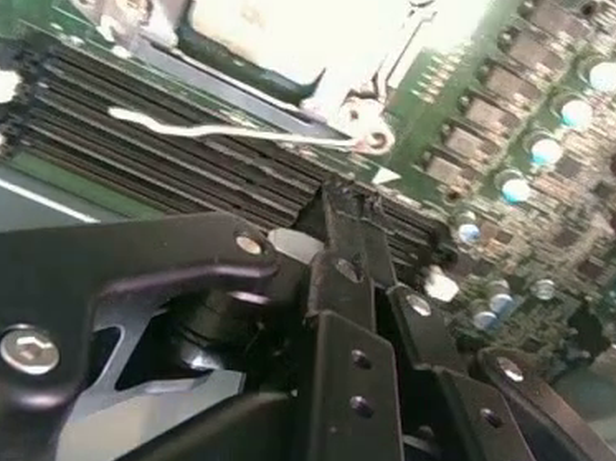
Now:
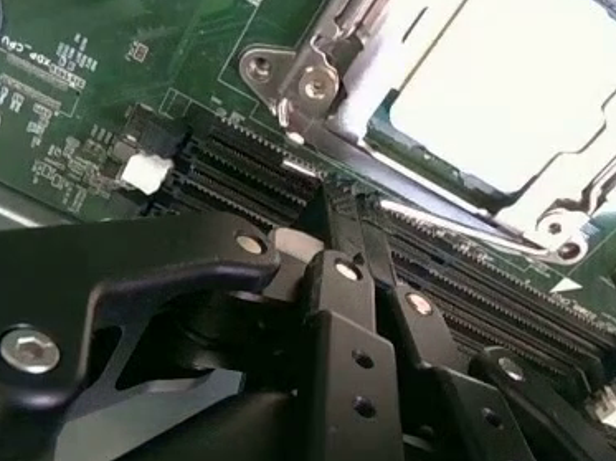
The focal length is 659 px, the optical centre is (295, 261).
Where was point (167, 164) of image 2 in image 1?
[15, 76]
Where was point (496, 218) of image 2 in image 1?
[303, 112]
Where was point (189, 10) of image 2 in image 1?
out of view
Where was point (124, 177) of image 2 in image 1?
out of view
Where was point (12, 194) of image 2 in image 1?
out of view
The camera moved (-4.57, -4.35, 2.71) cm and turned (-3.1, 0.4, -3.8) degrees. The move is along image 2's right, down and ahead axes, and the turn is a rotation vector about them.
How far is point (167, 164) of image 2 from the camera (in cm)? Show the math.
Same point in image 1: (15, 76)
Lens distortion: small
With the camera's turn undone = (15, 76) rotated by (3.1, -0.4, 3.8) degrees = (19, 17)
Parallax in x = 19 - 167 = -148 px
Pixels from centre = 19 - 295 = -276 px
Depth = (focal length · move right - pixels from centre · move ahead) / parallax = (659 · (-4.57) - (-276) · 2.71) / (-148) = (-3011.63 - (-747.96)) / (-148) = -2263.67 / (-148) = 15.3 cm
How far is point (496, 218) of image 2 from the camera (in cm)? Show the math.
Same point in image 1: (303, 112)
Lens distortion: small
With the camera's turn undone = (303, 112) rotated by (3.1, -0.4, 3.8) degrees = (310, 75)
Parallax in x = 310 - 496 = -186 px
Pixels from centre = 310 - 295 = 15 px
Depth = (focal length · move right - pixels from centre · move ahead) / parallax = (659 · (-4.57) - 15 · 2.71) / (-186) = (-3011.63 - 40.65) / (-186) = -3052.28 / (-186) = 16.4 cm
